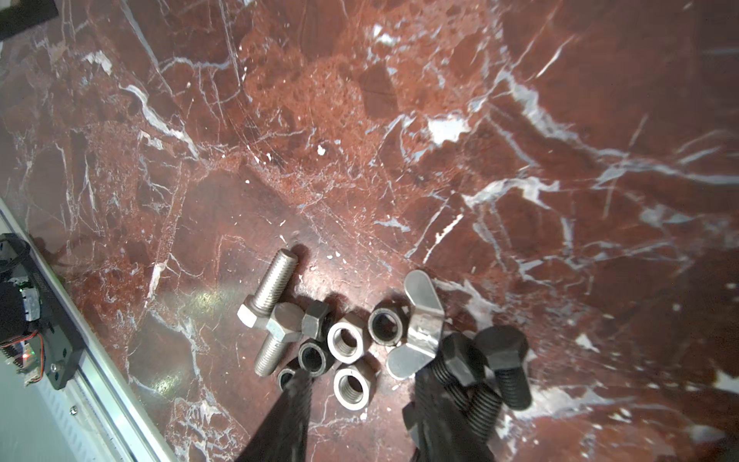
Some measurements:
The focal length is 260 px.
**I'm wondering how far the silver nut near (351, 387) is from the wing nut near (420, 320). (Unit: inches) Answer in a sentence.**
The real-world distance between the wing nut near (420, 320) and the silver nut near (351, 387) is approximately 3 inches.

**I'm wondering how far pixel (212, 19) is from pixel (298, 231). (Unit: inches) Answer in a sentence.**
The real-world distance between pixel (298, 231) and pixel (212, 19) is approximately 7 inches.

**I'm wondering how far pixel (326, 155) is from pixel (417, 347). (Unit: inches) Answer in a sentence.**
The real-world distance between pixel (417, 347) and pixel (326, 155) is approximately 5 inches.

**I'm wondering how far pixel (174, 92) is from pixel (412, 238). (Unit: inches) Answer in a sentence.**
The real-world distance between pixel (412, 238) and pixel (174, 92) is approximately 9 inches.

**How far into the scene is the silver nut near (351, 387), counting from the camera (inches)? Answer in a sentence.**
The silver nut near (351, 387) has a depth from the camera of 6 inches.

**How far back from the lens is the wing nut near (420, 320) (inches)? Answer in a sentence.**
From the look of it, the wing nut near (420, 320) is 5 inches from the camera.

